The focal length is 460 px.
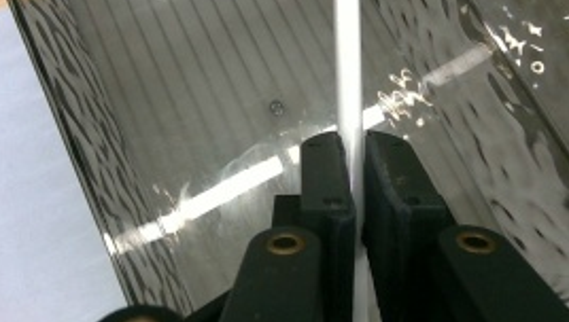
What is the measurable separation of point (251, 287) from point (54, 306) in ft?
0.635

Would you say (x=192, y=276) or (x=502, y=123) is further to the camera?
(x=192, y=276)

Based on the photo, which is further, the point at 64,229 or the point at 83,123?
the point at 64,229

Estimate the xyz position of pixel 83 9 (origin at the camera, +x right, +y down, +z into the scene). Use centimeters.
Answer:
(-10.5, -8.0, 24.5)

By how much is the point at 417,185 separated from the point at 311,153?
0.023 m

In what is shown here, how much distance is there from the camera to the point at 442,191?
0.226 m

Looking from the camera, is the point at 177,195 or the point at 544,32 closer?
the point at 544,32

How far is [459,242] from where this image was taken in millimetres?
69

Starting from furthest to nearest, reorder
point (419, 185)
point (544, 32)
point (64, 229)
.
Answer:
1. point (64, 229)
2. point (544, 32)
3. point (419, 185)

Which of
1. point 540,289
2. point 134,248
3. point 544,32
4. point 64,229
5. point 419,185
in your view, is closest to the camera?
point 540,289

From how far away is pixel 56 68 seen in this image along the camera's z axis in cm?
17.5

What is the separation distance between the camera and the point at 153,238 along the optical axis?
22.2cm

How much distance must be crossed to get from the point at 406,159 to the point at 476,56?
4.52 inches

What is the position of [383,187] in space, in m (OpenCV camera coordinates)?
(0.018, 0.005, 0.082)

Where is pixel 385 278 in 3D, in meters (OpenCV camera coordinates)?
(0.017, 0.020, 0.079)

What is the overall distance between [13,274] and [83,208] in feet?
0.136

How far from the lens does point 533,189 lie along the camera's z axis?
0.182m

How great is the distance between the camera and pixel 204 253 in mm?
221

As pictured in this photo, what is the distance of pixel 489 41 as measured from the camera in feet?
0.553

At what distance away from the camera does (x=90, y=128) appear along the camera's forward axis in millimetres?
182

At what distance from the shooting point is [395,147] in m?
0.092

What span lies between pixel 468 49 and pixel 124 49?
0.168 metres
